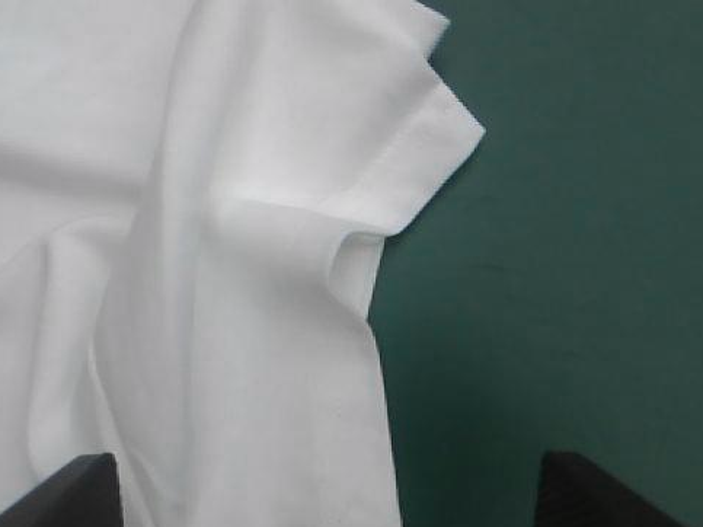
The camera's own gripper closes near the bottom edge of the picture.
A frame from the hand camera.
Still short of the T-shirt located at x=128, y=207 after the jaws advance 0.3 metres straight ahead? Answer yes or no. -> No.
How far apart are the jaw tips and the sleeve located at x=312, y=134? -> 0.139 metres.
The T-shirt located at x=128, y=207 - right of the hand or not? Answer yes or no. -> No.
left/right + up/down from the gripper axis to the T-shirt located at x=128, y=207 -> 0.064 metres to the left, 0.022 metres up.
